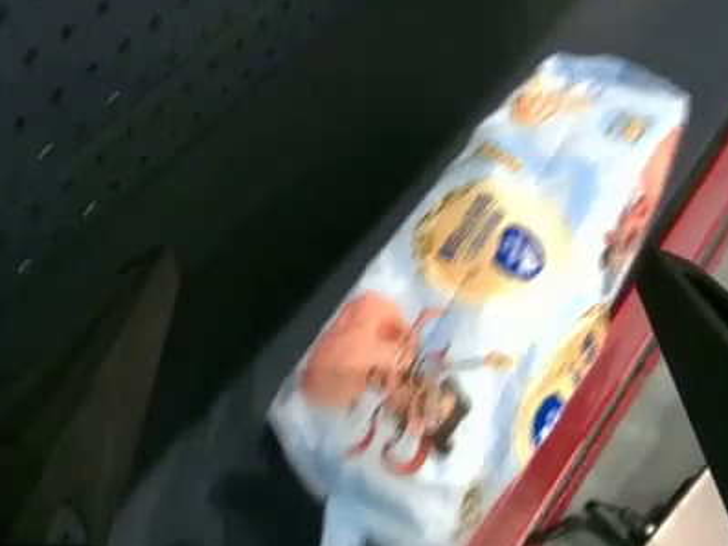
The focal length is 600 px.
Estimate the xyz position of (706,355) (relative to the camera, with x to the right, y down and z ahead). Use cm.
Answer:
(5.9, 1.4, 10.3)

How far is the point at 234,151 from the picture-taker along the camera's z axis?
0.422 meters

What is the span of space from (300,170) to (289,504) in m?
0.217

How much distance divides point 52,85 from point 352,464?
280mm

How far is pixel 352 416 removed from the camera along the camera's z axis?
0.655 ft

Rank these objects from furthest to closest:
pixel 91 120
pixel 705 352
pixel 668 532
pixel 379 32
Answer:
pixel 668 532, pixel 379 32, pixel 91 120, pixel 705 352

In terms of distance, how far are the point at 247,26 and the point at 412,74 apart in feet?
0.398

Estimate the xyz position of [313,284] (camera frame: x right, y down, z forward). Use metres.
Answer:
(-0.030, 0.007, 0.360)

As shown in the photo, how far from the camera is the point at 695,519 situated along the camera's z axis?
3.161ft

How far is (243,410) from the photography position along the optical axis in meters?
0.318

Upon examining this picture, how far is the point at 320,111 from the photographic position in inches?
17.11

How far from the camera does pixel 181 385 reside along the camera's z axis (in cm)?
33.5

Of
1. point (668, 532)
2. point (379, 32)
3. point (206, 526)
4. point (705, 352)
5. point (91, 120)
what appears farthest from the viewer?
point (668, 532)

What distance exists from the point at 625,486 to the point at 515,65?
0.924 m

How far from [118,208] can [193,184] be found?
52 millimetres

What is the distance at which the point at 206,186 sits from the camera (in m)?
0.408

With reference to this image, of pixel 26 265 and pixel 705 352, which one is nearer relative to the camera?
pixel 705 352

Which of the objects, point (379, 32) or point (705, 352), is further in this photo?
point (379, 32)

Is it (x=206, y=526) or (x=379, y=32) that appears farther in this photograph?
(x=379, y=32)

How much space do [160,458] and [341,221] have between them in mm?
173

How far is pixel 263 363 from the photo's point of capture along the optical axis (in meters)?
0.334

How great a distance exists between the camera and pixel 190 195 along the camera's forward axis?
1.332ft

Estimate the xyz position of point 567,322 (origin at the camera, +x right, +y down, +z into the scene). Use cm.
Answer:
(7.0, 1.7, 20.9)
